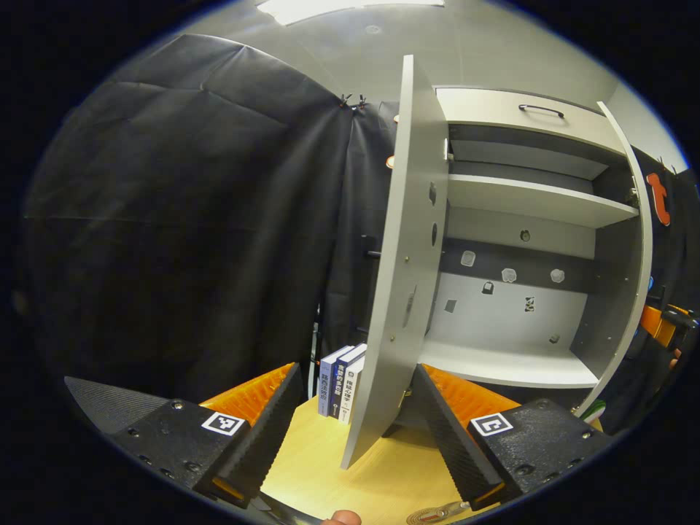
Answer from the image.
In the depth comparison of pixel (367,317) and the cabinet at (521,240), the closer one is the cabinet at (521,240).
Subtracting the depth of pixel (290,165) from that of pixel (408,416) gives -24.3 centimeters.
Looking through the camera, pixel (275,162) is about 62.1 centimeters away.
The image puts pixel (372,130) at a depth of 89.2 centimeters.
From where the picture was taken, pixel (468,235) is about 62.5 centimeters away.
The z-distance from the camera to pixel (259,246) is 62.1 centimeters.
